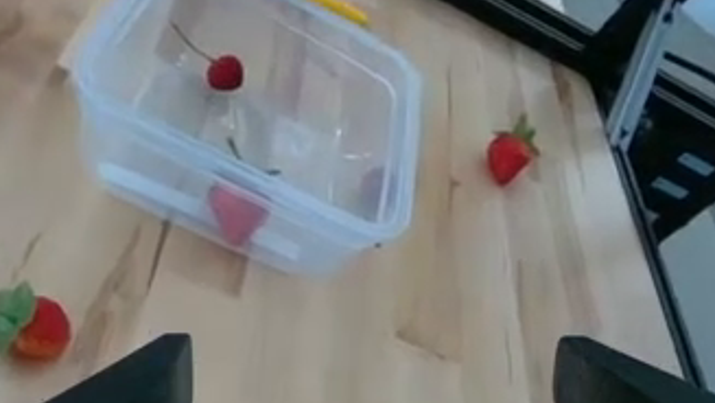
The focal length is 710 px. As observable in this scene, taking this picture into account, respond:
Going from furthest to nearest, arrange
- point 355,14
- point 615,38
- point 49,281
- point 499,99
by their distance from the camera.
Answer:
point 615,38
point 499,99
point 355,14
point 49,281

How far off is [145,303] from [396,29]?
0.382 m

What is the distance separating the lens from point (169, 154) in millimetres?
306

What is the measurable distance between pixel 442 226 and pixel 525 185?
0.387ft

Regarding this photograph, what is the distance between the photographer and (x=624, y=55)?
73.7cm

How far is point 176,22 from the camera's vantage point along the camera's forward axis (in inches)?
17.49

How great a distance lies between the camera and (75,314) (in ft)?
0.977

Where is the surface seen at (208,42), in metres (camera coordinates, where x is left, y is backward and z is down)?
(0.096, -0.454, -0.101)

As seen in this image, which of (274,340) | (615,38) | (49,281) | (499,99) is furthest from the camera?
(615,38)

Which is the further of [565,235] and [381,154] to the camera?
[565,235]

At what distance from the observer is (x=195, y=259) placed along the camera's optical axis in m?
0.351

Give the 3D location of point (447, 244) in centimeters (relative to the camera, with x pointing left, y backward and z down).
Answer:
(-5.7, -46.1, 2.8)

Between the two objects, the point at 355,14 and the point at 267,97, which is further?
the point at 355,14

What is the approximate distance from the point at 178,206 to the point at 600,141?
458 millimetres

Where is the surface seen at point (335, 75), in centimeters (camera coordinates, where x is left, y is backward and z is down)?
(1.5, -46.0, -8.0)

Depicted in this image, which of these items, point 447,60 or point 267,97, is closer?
point 267,97

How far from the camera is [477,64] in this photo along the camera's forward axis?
2.144 ft

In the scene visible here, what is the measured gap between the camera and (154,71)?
0.426 m

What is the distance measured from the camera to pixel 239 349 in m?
0.328

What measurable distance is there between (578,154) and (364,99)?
0.259 metres

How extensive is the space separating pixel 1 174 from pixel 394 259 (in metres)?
0.221

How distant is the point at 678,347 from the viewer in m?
0.517

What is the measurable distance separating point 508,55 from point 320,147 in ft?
1.033
